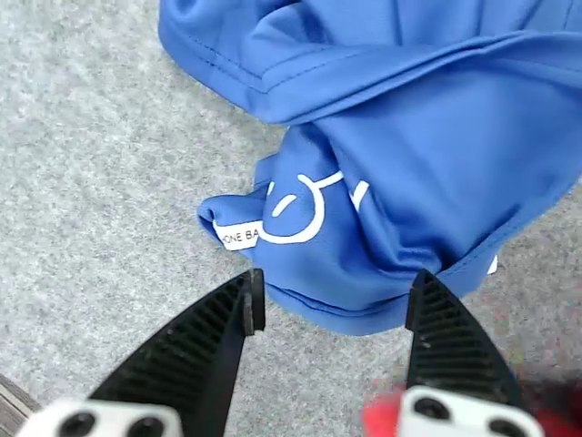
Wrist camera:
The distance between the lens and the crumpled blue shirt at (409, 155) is 0.150 metres.
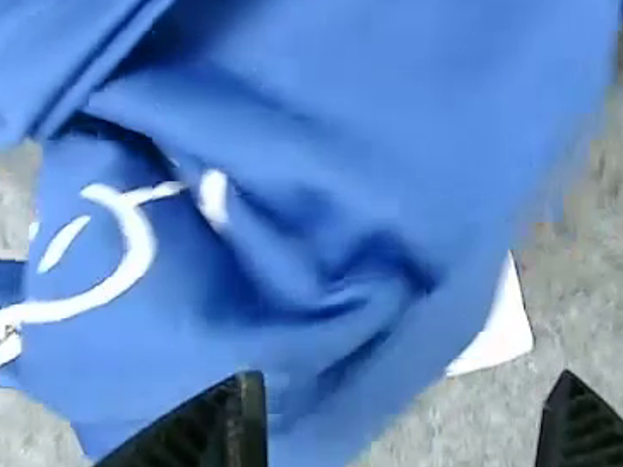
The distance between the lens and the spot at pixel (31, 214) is 0.218 metres.
